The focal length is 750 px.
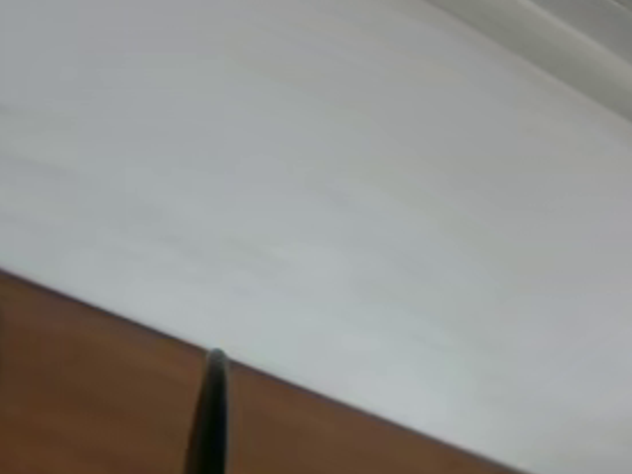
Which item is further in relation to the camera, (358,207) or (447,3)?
(358,207)

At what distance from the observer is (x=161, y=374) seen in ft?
1.901

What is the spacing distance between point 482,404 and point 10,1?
1.564 feet

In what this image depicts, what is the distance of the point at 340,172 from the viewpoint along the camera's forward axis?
17.01 inches

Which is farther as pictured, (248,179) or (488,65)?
(248,179)

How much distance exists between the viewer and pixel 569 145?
0.400 metres

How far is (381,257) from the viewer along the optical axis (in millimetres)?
489

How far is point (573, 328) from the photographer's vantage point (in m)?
0.530

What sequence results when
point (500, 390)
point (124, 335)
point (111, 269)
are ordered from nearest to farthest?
point (111, 269), point (124, 335), point (500, 390)

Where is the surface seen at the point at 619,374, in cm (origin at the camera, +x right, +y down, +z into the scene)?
(22.2, 10.3, 57.4)

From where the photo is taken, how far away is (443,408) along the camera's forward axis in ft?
2.128

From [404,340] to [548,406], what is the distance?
0.151 meters

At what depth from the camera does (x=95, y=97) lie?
15.78 inches

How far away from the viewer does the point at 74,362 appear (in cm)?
54.3

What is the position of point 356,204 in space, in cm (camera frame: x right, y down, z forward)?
(2.2, -1.9, 45.2)

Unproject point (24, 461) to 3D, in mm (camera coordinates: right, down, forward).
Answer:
(-202, 155, 488)

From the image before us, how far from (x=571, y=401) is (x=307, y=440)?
21.3cm

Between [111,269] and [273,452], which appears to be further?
[273,452]

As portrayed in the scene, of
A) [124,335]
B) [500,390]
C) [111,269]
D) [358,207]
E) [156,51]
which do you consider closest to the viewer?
[156,51]

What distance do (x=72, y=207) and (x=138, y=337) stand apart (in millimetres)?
147

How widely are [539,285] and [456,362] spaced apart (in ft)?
0.382

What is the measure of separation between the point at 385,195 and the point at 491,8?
0.421ft

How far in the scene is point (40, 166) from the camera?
45.0cm
